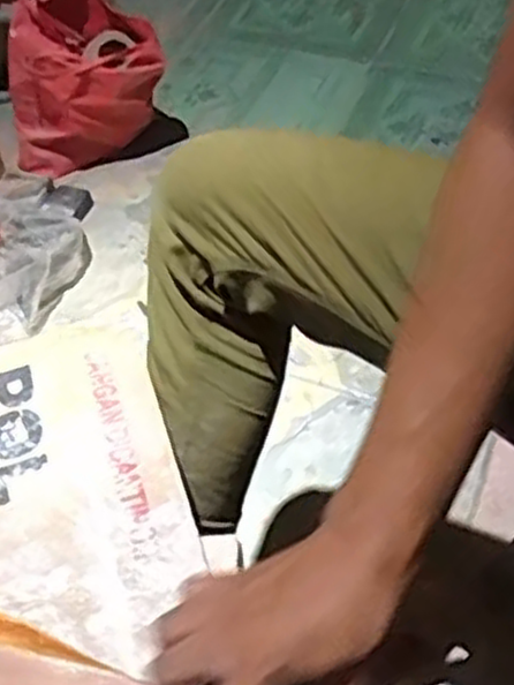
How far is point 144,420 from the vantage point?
0.65 metres

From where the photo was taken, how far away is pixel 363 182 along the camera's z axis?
1.977ft

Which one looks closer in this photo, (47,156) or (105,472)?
(105,472)

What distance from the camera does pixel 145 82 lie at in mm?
1414

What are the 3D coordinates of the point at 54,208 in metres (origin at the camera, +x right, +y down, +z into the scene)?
(-0.335, -0.222, 1.383)

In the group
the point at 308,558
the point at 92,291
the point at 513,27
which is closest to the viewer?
the point at 513,27

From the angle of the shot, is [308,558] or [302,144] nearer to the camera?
[308,558]

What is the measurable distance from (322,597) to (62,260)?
3.226ft

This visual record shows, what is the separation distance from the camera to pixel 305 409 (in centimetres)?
115.3

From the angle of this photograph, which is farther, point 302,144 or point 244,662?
point 302,144

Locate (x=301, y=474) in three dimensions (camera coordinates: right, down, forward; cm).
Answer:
(5.5, 16.6, 110.7)

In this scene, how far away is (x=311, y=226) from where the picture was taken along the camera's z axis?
1.953 feet

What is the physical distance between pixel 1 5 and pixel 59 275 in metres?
0.55

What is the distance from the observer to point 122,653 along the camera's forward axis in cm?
53.8

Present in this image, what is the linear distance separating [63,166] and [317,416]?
0.66 meters

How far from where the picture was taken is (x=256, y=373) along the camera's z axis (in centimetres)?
67.6

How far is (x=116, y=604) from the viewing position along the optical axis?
1.831 feet

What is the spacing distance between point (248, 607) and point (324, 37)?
149.9 centimetres

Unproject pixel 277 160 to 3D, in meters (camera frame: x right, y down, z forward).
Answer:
(0.014, -0.130, 0.608)

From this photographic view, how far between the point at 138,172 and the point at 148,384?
0.88m

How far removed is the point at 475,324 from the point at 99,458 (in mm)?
309

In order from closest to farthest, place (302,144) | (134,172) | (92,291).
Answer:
(302,144) < (92,291) < (134,172)

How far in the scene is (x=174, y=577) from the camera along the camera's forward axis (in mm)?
570
